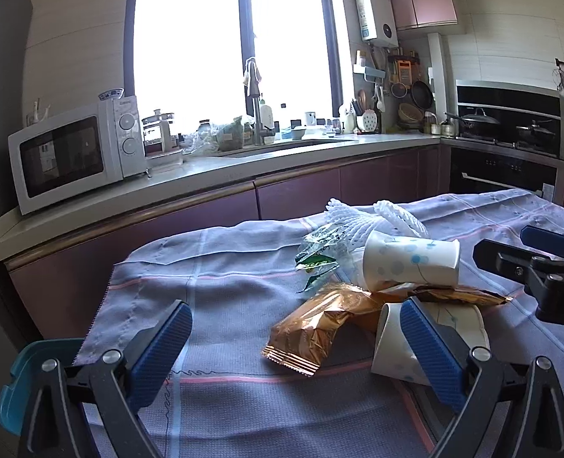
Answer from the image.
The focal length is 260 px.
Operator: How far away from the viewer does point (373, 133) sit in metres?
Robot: 1.68 m
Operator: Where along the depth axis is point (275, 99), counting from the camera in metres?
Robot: 1.27 m
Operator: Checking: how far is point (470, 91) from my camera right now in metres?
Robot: 1.41 m
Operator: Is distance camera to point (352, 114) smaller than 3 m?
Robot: Yes
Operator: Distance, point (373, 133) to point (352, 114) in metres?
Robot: 0.20 m
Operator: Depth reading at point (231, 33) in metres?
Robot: 1.15 m
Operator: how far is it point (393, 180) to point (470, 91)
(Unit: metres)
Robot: 1.28 m
